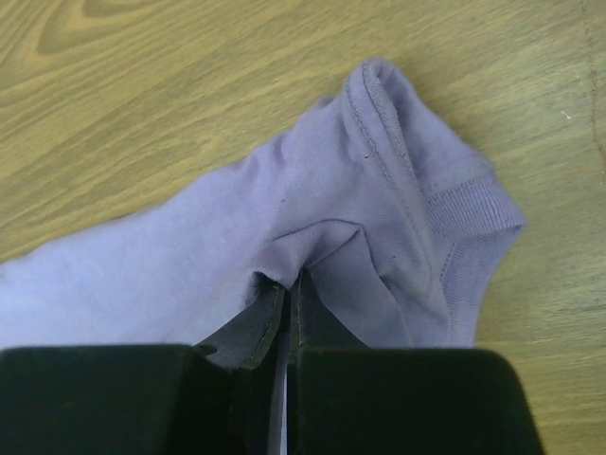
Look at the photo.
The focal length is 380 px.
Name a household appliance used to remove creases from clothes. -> An iron.
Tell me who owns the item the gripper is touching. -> Can't tell from the photo.
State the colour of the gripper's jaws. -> The gripper's jaws are black.
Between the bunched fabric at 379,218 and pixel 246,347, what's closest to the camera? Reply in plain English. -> Pixel 246,347 sits closer.
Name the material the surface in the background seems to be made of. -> Wood, or a wood-look material.
